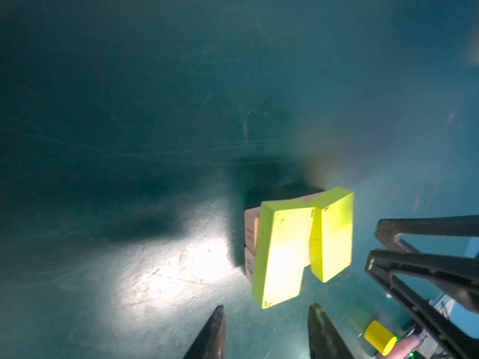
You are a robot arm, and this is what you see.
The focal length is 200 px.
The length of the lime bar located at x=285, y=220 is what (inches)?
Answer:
2.5 in
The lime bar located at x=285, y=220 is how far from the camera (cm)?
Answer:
11.5 cm
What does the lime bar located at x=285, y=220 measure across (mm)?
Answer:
33 mm
